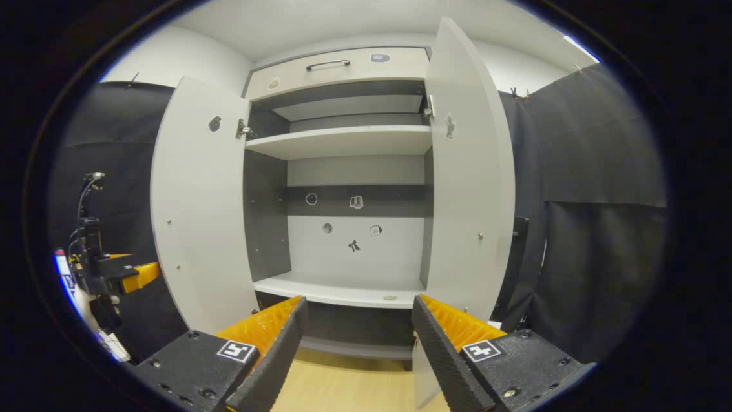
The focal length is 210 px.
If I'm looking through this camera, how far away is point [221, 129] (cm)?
40.0 cm, roughly.

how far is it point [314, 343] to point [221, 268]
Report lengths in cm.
Roughly 39.3 cm in a straight line.

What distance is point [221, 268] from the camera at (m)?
Roughly 0.406 m.

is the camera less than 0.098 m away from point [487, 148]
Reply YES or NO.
NO

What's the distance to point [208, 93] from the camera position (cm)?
It's 32.4 cm away.

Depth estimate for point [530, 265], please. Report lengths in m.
I'd say 0.842 m.

